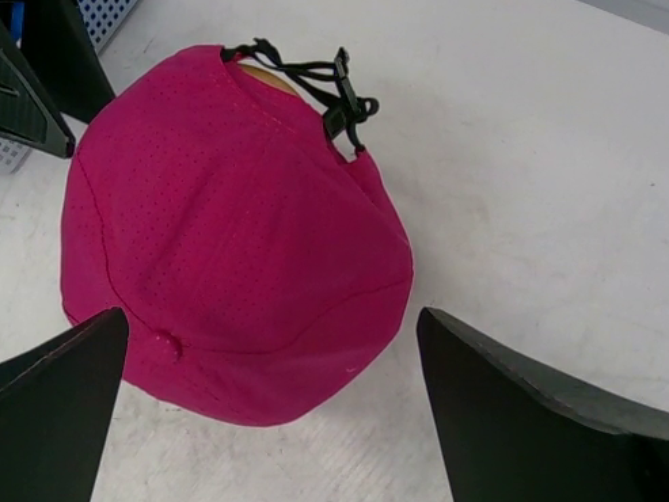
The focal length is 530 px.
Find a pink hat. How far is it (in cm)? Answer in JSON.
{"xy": [251, 254], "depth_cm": 20.4}
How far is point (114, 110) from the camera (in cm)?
23.3
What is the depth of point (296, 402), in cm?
24.8
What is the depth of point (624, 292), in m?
0.367
